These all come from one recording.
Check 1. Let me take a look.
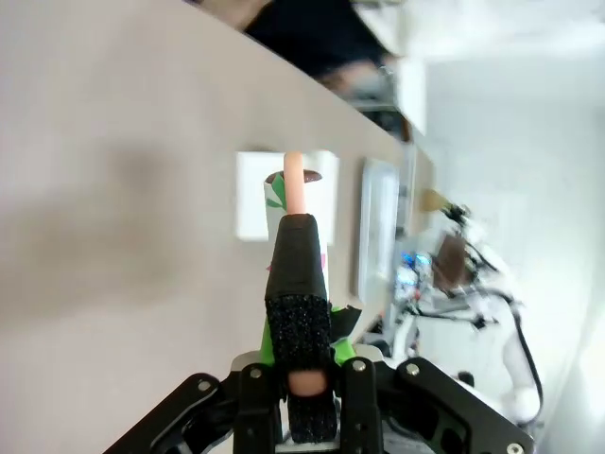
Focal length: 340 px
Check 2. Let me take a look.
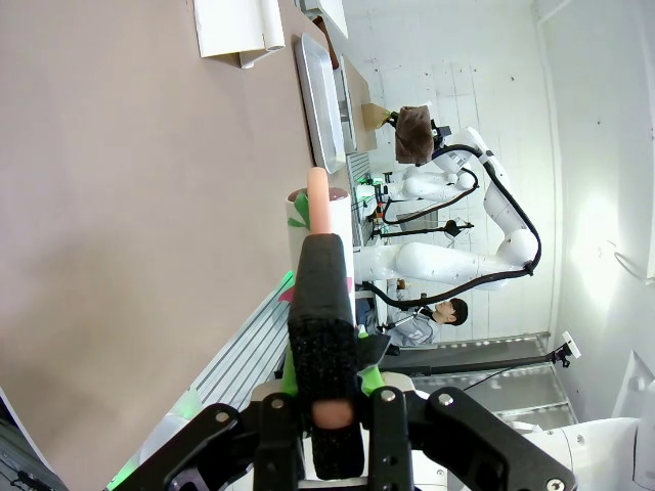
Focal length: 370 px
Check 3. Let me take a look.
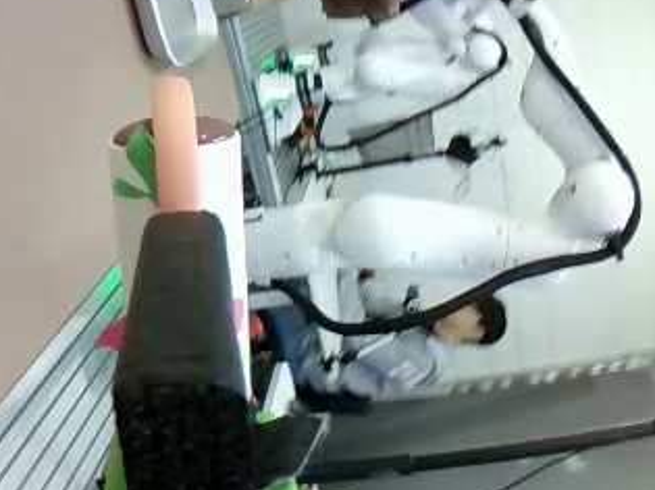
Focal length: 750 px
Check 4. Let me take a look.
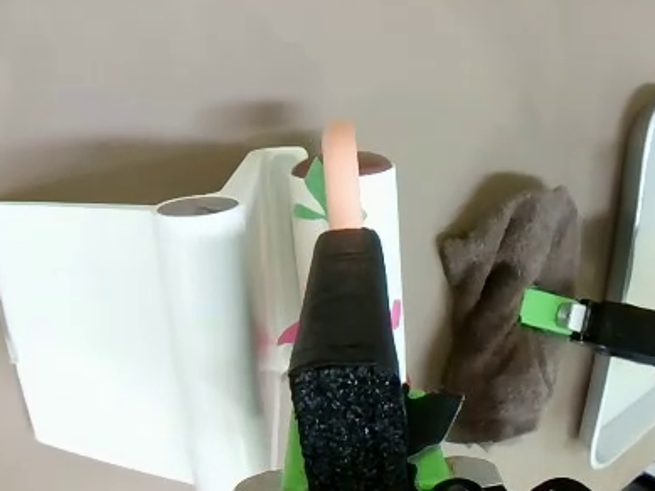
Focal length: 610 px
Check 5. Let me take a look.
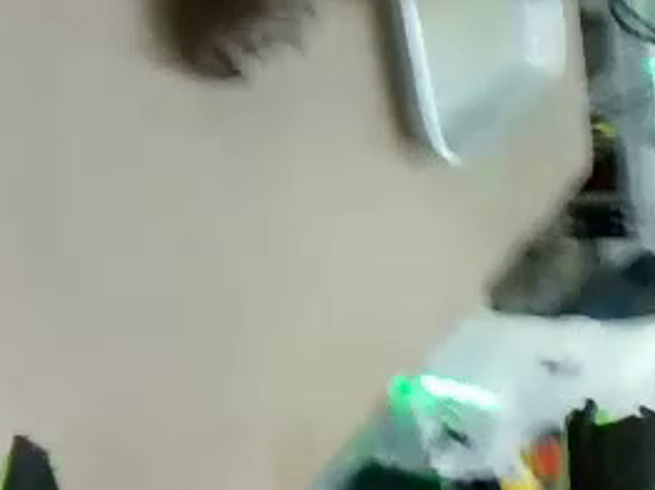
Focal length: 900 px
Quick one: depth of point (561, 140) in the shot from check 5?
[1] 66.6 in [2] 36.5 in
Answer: 2
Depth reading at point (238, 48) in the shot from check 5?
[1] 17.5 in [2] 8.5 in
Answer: 1
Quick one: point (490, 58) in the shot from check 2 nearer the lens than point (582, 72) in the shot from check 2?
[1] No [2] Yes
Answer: 1
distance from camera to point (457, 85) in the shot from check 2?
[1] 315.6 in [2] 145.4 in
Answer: 2
